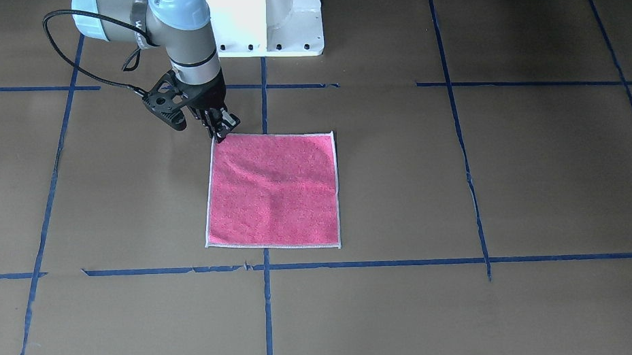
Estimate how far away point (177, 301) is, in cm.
80.6
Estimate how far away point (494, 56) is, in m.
1.063
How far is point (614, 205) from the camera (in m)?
0.921
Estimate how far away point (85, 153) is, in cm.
91.4
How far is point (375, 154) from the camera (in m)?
0.942
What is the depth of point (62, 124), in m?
0.933
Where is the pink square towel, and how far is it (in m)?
(266, 190), 0.890 m
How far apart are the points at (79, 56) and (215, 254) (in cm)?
54.6
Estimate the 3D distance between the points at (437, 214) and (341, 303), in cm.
25.6
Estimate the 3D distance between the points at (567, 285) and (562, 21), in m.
0.663
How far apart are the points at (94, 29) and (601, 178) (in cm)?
95.8
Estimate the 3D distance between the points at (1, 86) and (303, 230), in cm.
69.5
